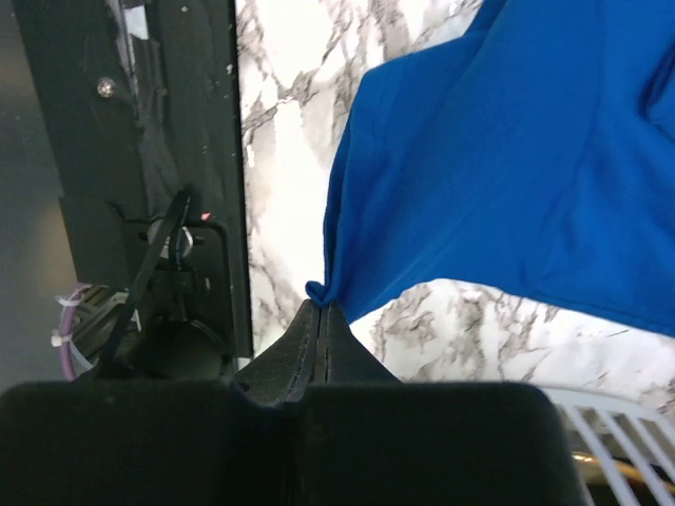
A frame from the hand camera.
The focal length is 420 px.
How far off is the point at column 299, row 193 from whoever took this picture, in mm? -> 261 mm
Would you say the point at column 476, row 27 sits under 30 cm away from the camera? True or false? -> true
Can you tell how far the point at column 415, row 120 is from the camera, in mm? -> 226 mm
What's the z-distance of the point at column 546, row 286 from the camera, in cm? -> 26.4 cm
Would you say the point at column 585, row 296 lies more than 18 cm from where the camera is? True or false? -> true
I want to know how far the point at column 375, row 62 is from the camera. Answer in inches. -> 8.9 in
